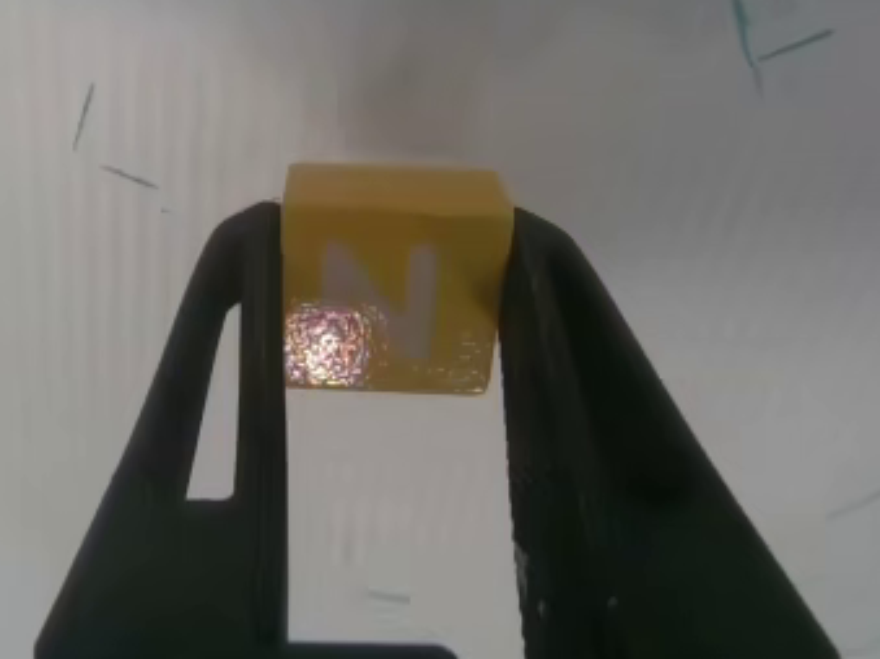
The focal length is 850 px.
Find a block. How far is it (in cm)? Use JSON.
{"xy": [393, 229], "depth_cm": 11.2}
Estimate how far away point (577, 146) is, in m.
0.15
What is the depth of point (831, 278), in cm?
16.0
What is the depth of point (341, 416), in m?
0.18
